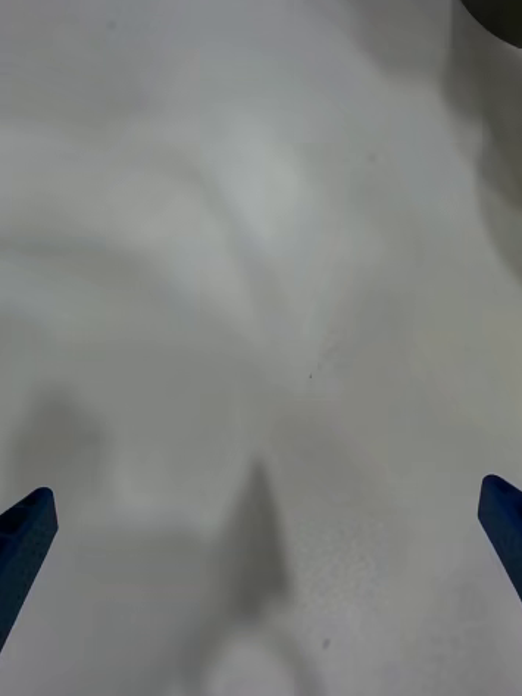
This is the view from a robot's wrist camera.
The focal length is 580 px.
(1) Depth comparison between the spot at x=5, y=50 and the spot at x=108, y=290: which is farther? Tell me briefly.
Solution: It's the spot at x=5, y=50.
(2) What's the camera depth reading for the spot at x=359, y=676? Roughly is fine. Tell me briefly.
Solution: That's 12 inches.
(3) Is the camera more than 12 inches away from the spot at x=321, y=97?
Solution: yes
(4) What's the distance to the spot at x=285, y=71 from the camera position? Roughly is fine. Tell me briefly.
Solution: Estimated at 17 inches.
(5) Tell me the distance between the spot at x=155, y=140 and the spot at x=321, y=97. Roughly is fine. Tell me briefly.
Solution: Just about 5 inches.
(6) So how far away from us is the spot at x=405, y=355 in this picture? Roughly is fine. Tell me briefly.
Solution: 14 inches or so.
(7) depth from camera for the spot at x=155, y=140
Roughly is fine. Tell me briefly.
Solution: It's about 15 inches away.
